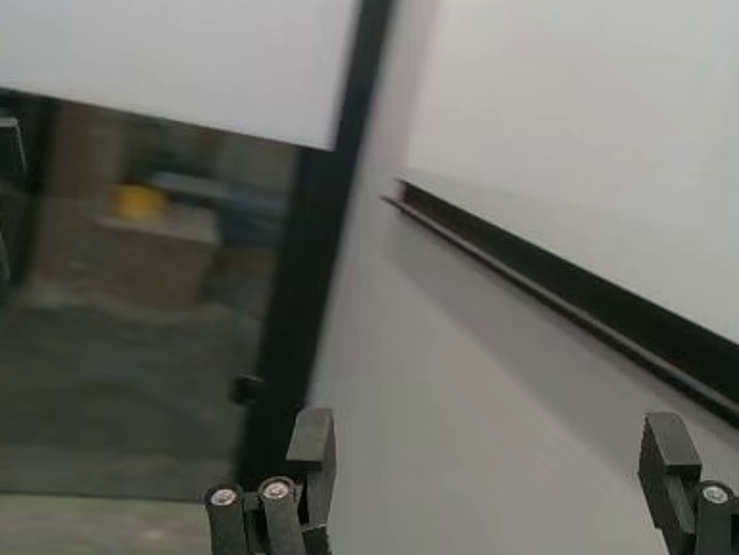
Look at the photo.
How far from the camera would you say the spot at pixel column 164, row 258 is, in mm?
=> About 1846 millimetres.
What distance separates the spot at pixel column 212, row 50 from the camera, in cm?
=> It's roughly 151.5 centimetres from the lens.
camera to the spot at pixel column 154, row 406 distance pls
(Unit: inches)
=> 77.5 inches from the camera.
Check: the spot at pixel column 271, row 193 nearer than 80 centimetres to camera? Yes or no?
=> No
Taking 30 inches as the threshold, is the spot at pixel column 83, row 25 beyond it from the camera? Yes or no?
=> Yes
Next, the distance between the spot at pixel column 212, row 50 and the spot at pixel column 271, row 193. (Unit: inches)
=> I get 15.1 inches.
